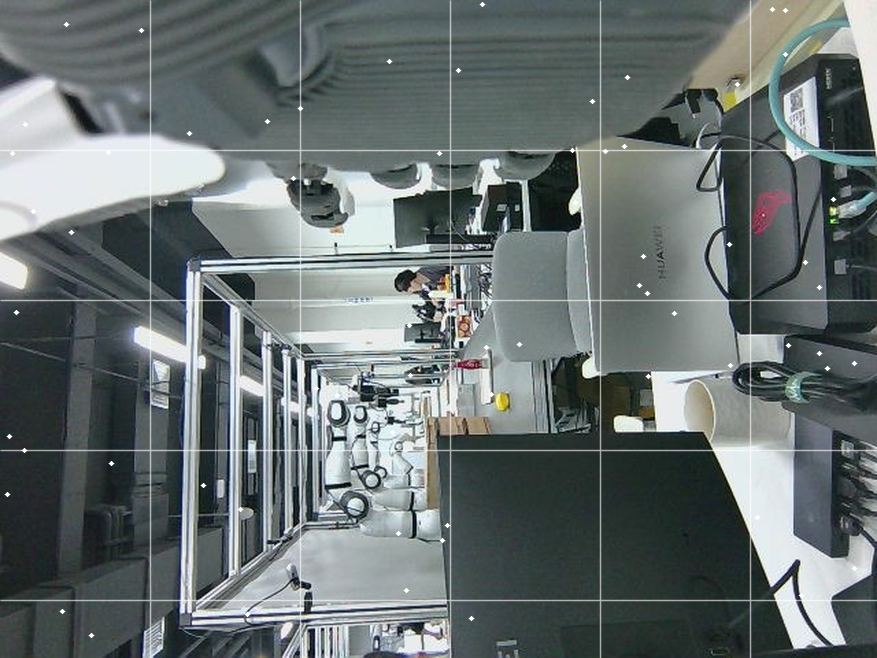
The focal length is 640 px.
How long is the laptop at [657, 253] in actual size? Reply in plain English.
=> About 31 centimetres, I think.
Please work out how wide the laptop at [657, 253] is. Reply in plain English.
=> I'd estimate 16 centimetres.
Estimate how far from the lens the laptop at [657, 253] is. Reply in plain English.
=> Roughly 82 centimetres from the viewpoint.
